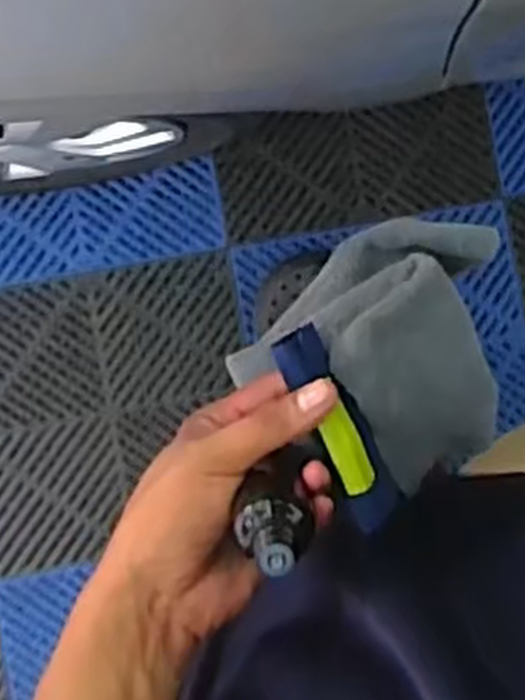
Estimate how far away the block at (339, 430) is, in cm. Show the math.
Edge pixels: (289, 334), (384, 521)
Real span ~ 10.2 cm
Span in pixels = sqrt((384 - 289)**2 + (521 - 334)**2) = 210 px
Focal length ~ 990 px
Depth = focal length * real span / span in pixels = 990 * 10.2 / 210 = 48.1 cm
